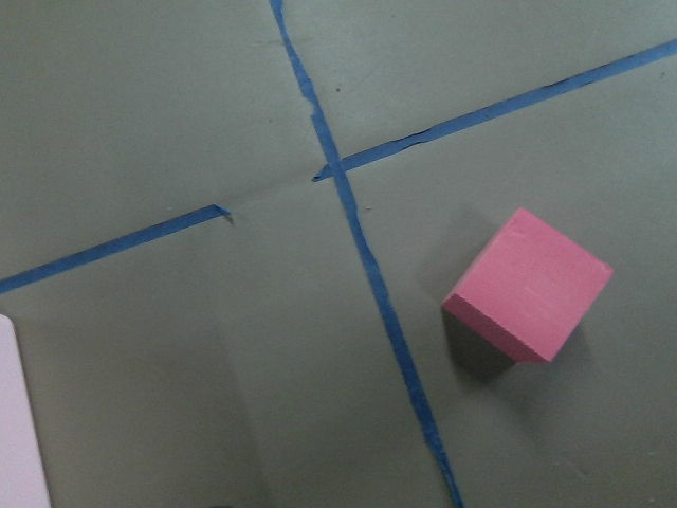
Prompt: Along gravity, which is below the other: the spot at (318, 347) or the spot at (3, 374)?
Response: The spot at (318, 347).

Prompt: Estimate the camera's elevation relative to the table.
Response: 32.8 cm.

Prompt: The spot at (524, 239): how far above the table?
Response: 5.9 cm.

